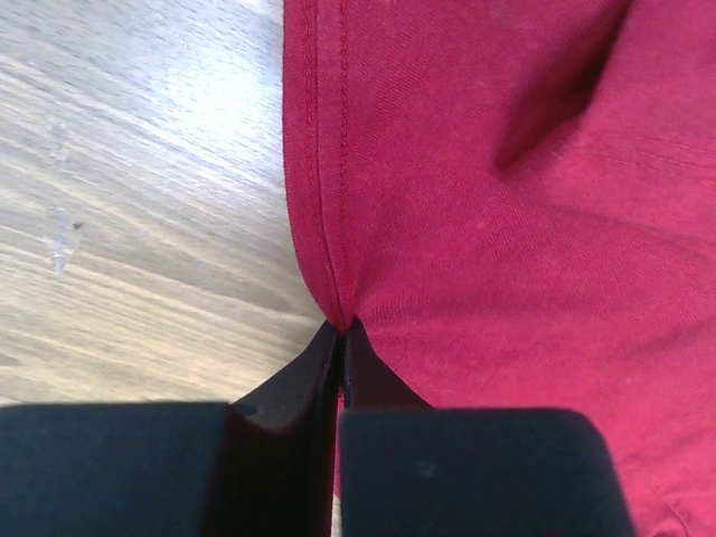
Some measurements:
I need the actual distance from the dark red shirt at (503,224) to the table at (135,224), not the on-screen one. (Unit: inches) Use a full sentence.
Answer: In the real scene, the dark red shirt at (503,224) and the table at (135,224) are separated by 4.6 in, point to point.
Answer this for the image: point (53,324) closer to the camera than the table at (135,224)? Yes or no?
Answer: No.
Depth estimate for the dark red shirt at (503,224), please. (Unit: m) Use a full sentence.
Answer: Measured from the camera, the dark red shirt at (503,224) is 0.135 m away.
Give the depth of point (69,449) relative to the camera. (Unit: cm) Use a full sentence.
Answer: From the viewpoint of this photo, point (69,449) is 3.2 cm away.
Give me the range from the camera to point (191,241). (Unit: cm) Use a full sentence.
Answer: The camera is separated from point (191,241) by 14.1 cm.
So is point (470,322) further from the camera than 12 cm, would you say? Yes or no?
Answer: Yes.
